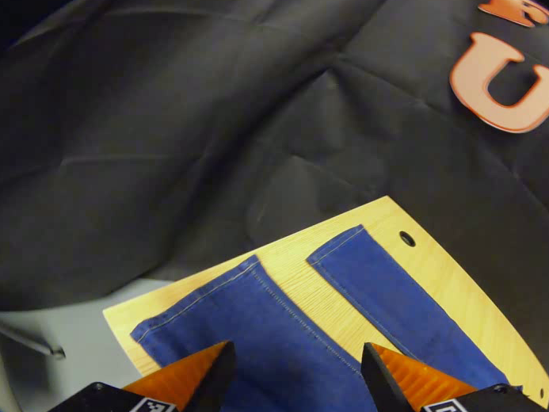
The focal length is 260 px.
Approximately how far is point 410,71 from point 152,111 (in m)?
0.591

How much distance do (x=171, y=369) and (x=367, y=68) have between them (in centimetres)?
72.1

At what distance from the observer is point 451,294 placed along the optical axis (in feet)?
1.446

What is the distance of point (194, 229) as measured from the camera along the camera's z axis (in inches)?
34.61

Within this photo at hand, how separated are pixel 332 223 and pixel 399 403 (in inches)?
16.85

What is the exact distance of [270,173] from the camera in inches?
32.17

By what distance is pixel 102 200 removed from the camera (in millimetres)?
506

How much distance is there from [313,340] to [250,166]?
2.080 ft

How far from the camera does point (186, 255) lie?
0.943m

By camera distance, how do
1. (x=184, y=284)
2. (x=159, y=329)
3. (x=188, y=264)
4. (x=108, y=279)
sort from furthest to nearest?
1. (x=188, y=264)
2. (x=108, y=279)
3. (x=184, y=284)
4. (x=159, y=329)

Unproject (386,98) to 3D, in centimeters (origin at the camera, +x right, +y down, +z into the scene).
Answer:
(27.8, -33.0, 55.7)

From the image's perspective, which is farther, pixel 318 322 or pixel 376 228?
pixel 376 228

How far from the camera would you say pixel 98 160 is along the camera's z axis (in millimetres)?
427

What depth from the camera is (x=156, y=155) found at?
51.9 cm

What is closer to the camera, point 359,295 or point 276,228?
point 359,295

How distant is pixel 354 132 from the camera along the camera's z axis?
2.216 ft

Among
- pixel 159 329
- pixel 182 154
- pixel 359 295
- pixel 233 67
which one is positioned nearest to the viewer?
pixel 159 329

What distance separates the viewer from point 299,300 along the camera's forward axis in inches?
11.79

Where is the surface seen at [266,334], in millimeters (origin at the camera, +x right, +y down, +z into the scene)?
(-12, 162, 246)

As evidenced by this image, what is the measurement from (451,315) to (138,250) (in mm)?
911

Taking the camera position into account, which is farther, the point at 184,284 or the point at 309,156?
the point at 309,156

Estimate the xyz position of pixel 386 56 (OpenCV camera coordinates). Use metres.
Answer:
(0.261, -0.443, 0.482)

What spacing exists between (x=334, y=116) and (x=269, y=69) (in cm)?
26.1
